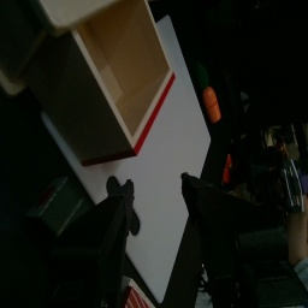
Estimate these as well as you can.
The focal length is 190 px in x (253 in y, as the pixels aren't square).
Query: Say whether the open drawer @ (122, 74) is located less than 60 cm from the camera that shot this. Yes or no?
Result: yes
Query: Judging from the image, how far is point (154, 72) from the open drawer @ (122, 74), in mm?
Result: 48 mm
